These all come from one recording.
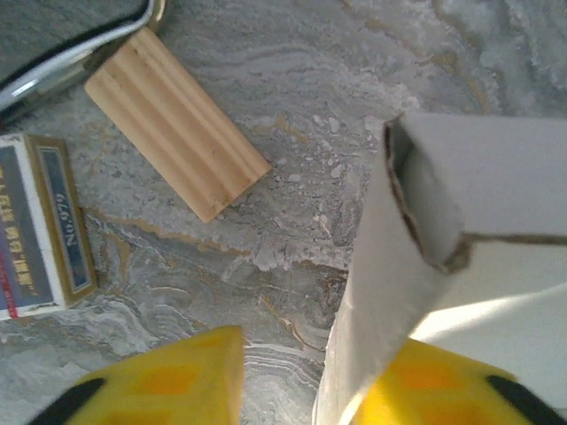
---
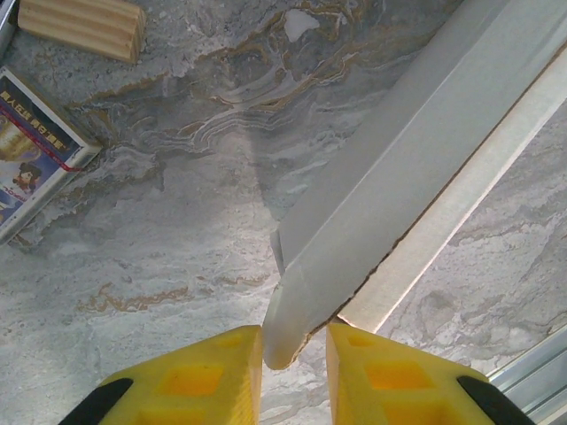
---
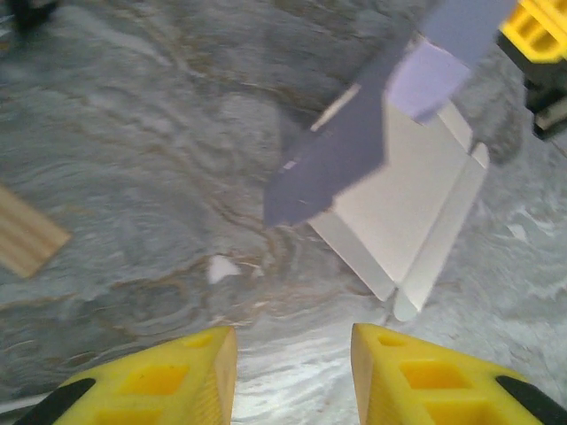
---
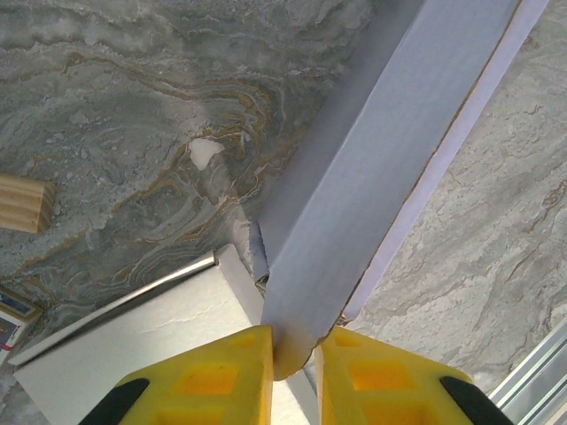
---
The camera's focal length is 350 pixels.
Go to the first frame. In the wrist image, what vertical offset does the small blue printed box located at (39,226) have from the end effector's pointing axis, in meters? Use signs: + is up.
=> +0.019
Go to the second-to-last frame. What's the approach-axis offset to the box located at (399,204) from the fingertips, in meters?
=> 0.231
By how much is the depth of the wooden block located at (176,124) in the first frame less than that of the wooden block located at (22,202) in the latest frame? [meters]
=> 0.084
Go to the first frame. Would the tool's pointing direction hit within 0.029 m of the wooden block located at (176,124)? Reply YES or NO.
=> NO.
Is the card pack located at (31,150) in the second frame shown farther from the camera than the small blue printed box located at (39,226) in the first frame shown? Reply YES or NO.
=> YES.
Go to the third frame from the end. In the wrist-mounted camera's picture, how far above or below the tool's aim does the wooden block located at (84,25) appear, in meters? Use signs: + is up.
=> +0.084
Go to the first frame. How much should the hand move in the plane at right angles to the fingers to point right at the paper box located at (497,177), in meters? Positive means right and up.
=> +0.062, +0.037
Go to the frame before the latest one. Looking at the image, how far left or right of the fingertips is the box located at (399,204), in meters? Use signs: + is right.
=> +0.101
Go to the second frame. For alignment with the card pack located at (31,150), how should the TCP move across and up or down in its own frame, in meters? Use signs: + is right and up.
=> -0.146, +0.021
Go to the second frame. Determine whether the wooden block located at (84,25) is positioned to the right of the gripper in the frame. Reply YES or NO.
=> NO.
